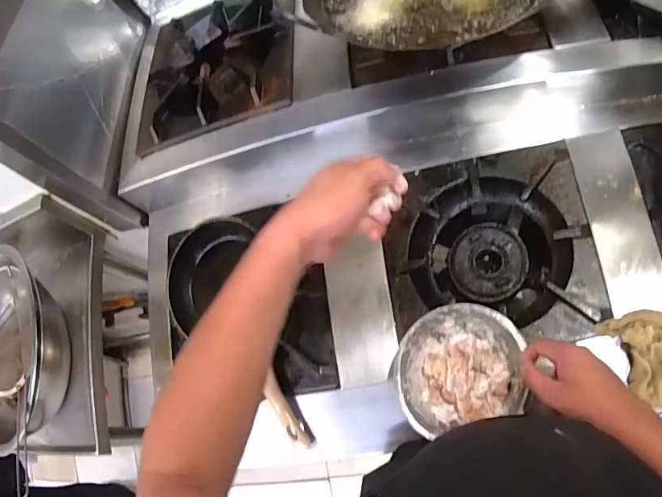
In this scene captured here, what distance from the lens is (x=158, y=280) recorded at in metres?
0.85

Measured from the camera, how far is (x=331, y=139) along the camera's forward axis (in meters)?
0.83

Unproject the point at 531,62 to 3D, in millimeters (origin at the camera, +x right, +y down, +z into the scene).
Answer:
(320, -318, 739)

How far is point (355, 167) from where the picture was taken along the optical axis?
43.2 centimetres

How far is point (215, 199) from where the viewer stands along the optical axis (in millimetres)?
849

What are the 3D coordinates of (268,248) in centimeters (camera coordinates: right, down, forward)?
(-5.2, 0.0, 40.3)

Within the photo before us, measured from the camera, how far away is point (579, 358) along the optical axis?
447mm

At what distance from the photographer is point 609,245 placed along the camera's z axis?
61.7cm

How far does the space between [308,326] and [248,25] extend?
21.16 inches

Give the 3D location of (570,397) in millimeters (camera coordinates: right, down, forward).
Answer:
(229, 151, 431)

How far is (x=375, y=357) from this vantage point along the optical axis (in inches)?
27.30

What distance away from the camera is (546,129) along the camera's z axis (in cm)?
69.8

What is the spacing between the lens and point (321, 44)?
763 millimetres
